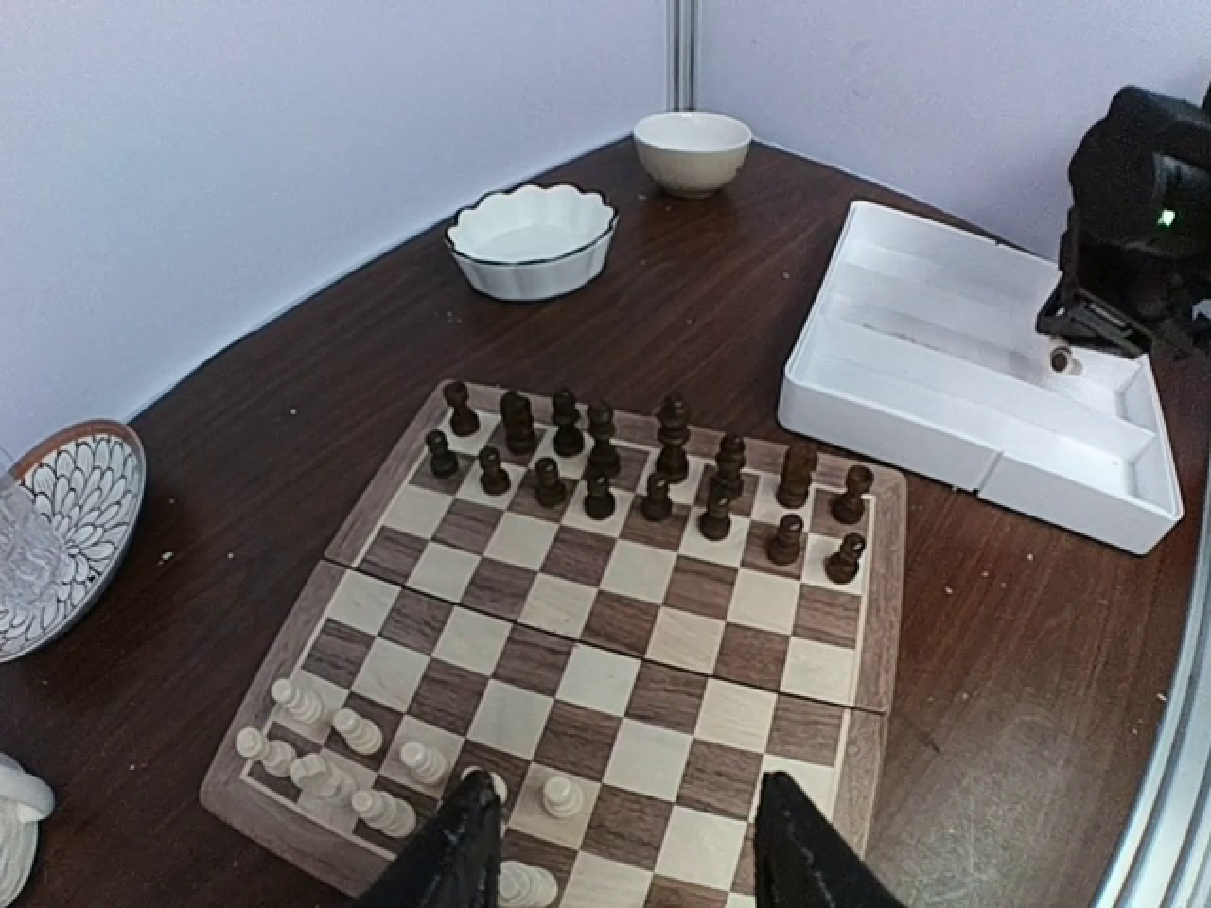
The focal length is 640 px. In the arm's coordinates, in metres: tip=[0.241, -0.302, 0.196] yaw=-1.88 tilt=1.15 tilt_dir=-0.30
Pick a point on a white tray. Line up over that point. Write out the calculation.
White tray: at (918, 369)
Spot straight below the gripper: (641, 882)
Gap right in the image ≈ 0.193 m
Gap up in the image ≈ 0.296 m
Image right, in the arm's axes = (cos(yaw), sin(yaw)) = (cos(-1.88), sin(-1.88)) = (-0.304, -0.953)
Image up, in the arm's axes = (-sin(yaw), cos(yaw)) = (0.953, -0.304)
Move = gap right × image right + gap up × image up = 0.193 × (-0.304, -0.953) + 0.296 × (0.953, -0.304) = (0.223, -0.274) m
Target = tip + move = (0.241, -0.302) + (0.223, -0.274) = (0.464, -0.576) m
Distance to move = √(0.223² + (-0.274)²) = 0.353 m
Lined up already (within 0.02 m)? 0.353 ≥ 0.02, so no
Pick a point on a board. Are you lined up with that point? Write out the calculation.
Board: at (447, 623)
Spot straight below the gripper: (641, 882)
Gap right in the image ≈ -0.089 m
Gap up in the image ≈ 0.115 m
Image right, in the arm's axes = (cos(yaw), sin(yaw)) = (cos(-1.88), sin(-1.88)) = (-0.304, -0.953)
Image up, in the arm's axes = (-sin(yaw), cos(yaw)) = (0.953, -0.304)
Move = gap right × image right + gap up × image up = -0.089 × (-0.304, -0.953) + 0.115 × (0.953, -0.304) = (0.137, 0.050) m
Target = tip + move = (0.241, -0.302) + (0.137, 0.050) = (0.378, -0.252) m
Distance to move = √(0.137² + 0.050²) = 0.146 m
Lined up (within 0.02 m)? 0.146 ≥ 0.02, so no
